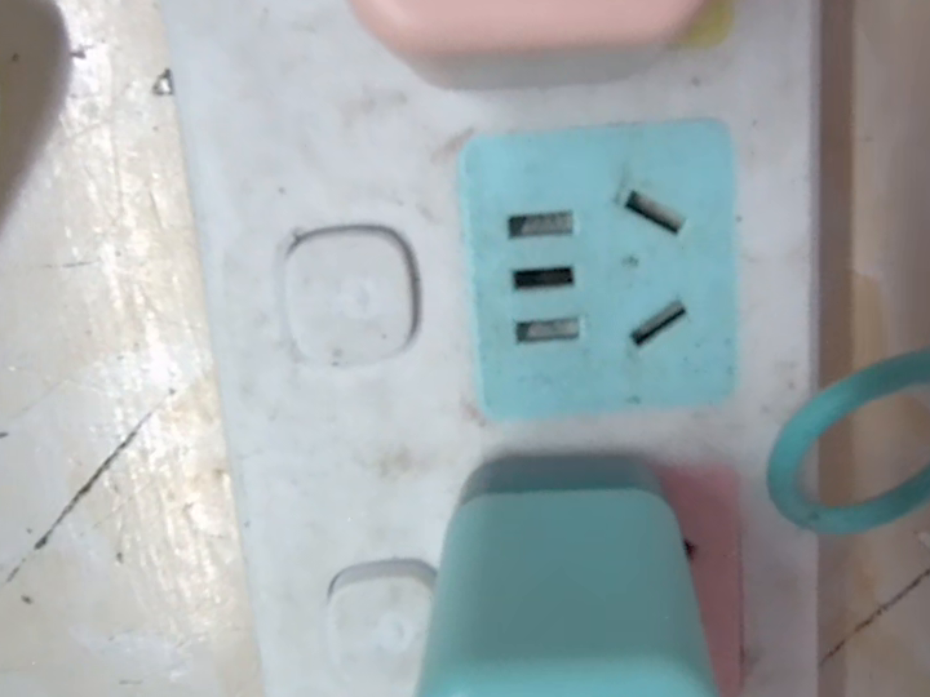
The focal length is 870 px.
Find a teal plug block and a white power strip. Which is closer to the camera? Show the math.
Teal plug block: pixel (567, 689), depth ≈ 7.3 cm
White power strip: pixel (326, 136), depth ≈ 10.4 cm
Compare the depths: 7.3 < 10.4
Closer to the camera: teal plug block
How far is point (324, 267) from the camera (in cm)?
10.5
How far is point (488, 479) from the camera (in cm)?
11.4
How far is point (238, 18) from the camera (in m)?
0.10
